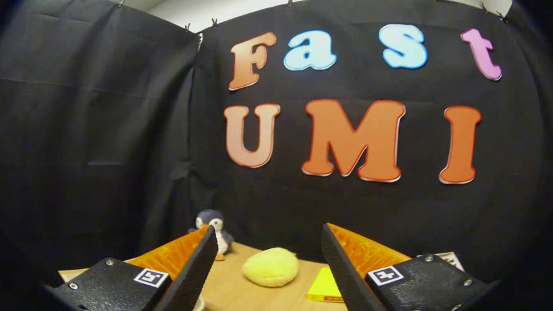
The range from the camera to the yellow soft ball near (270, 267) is 49 centimeters.
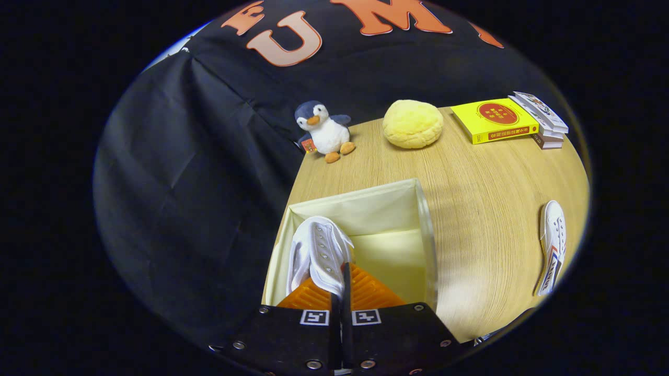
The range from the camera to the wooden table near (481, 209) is 26 centimeters.
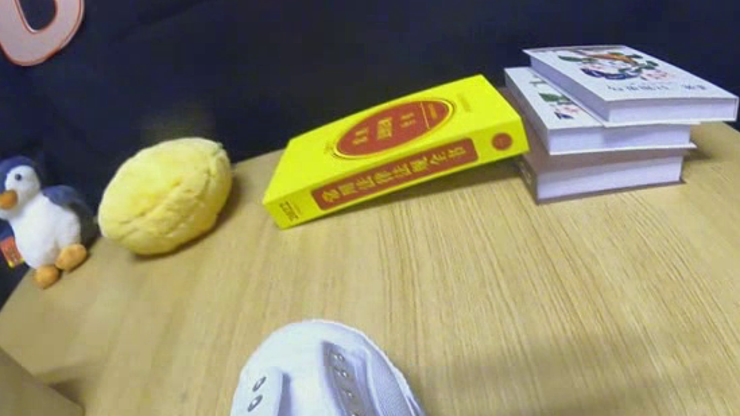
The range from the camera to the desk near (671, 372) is 19 centimeters.
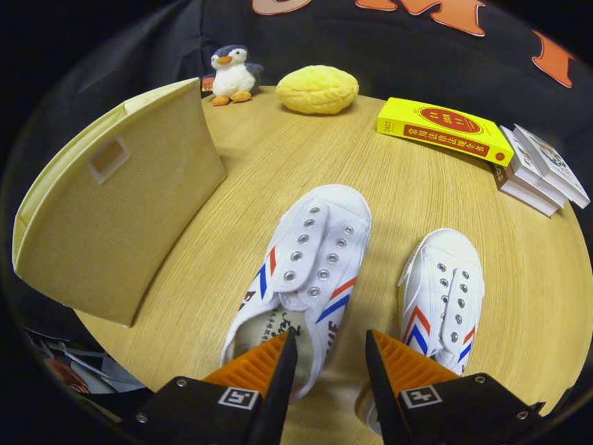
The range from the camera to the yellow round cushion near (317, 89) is 36 centimeters.
